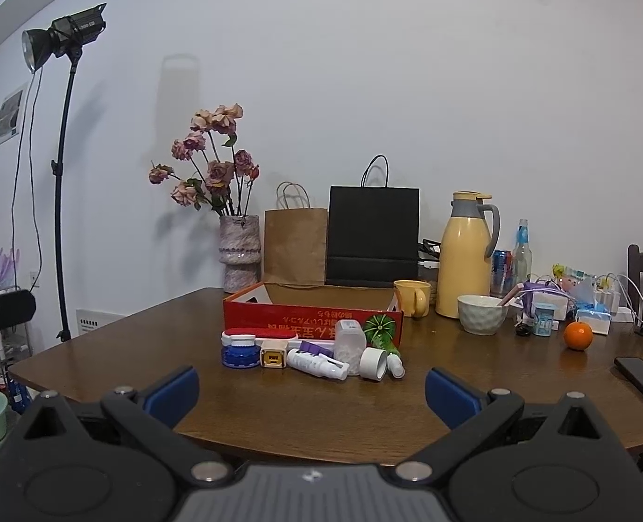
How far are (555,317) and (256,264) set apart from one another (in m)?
0.853

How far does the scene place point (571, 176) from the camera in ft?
2.966

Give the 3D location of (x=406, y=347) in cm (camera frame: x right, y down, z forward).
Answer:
(15.2, 15.4, 59.7)

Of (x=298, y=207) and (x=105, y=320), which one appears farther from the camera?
(x=105, y=320)

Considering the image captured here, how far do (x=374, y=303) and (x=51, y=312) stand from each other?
1.620m

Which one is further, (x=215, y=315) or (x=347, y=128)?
(x=347, y=128)

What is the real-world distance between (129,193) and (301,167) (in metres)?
0.707

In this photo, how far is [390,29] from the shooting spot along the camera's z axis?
0.975 meters

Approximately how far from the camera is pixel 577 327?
0.545 metres

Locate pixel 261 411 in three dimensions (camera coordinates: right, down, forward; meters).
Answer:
(-0.069, 0.174, 0.372)

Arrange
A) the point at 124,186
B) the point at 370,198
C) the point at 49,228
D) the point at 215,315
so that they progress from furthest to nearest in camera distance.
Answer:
the point at 49,228 → the point at 124,186 → the point at 370,198 → the point at 215,315

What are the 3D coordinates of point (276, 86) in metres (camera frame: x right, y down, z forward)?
(-0.149, -0.596, 1.067)

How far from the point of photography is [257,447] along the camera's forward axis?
30.2cm

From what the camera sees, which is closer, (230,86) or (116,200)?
(230,86)

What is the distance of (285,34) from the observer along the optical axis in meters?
1.043

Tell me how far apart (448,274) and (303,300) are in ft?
1.173

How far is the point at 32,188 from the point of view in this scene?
49.78 inches

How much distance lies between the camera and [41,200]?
1327 mm

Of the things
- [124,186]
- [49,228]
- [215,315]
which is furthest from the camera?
[49,228]

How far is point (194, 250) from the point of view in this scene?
3.861ft

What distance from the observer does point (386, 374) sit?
19.04 inches

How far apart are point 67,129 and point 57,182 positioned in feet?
2.122

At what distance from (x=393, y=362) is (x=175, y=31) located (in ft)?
4.787
